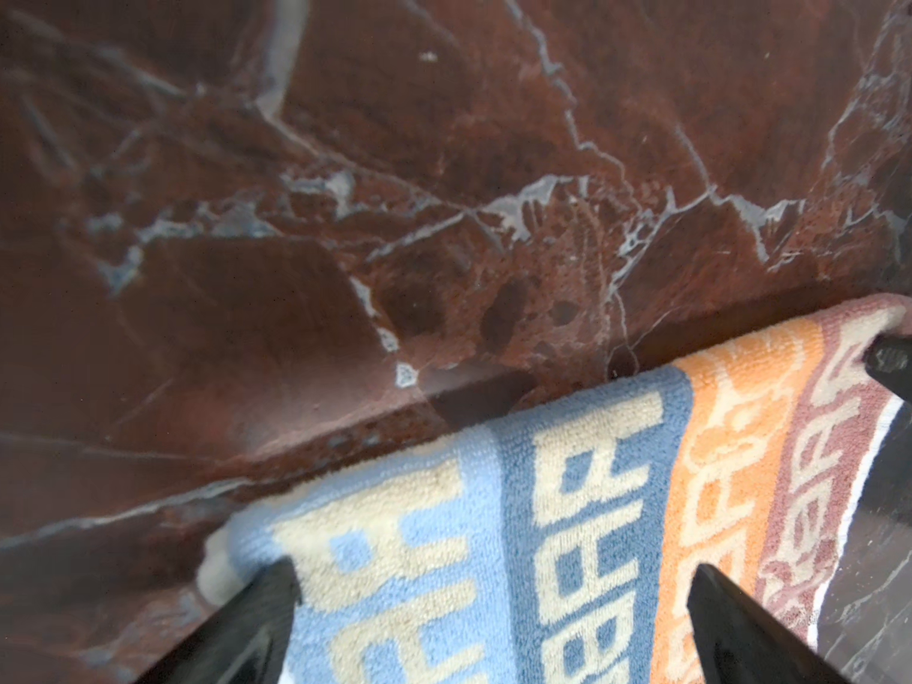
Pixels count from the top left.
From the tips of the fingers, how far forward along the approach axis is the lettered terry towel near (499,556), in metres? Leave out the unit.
0.019
